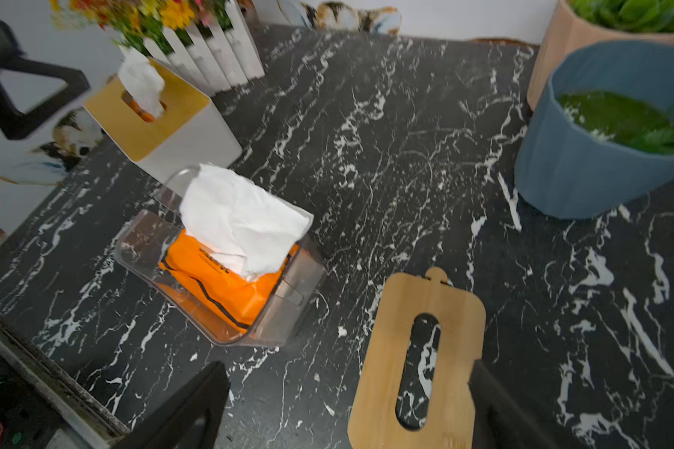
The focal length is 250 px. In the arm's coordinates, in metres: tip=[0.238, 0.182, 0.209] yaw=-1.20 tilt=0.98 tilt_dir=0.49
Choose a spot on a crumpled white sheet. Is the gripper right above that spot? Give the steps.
Crumpled white sheet: at (238, 222)
Spot straight below the gripper: (381, 375)
Gap right in the picture ≈ -0.125 m
Gap up in the picture ≈ 0.118 m
Picture right, in the arm's axes = (cos(yaw), sin(yaw)) = (cos(-1.20), sin(-1.20)) = (0.362, -0.932)
Picture up, in the arm's axes = (-sin(yaw), cos(yaw)) = (0.932, 0.362)
Move = gap right · picture right + gap up · picture up = -0.125 · (0.362, -0.932) + 0.118 · (0.932, 0.362) = (0.065, 0.159) m
Goal = tip + move = (0.238, 0.182) + (0.065, 0.159) = (0.303, 0.341) m
Length of the move = √(0.065² + 0.159²) = 0.172 m
Lined up (within 0.02 m)? 0.172 ≥ 0.02, so no
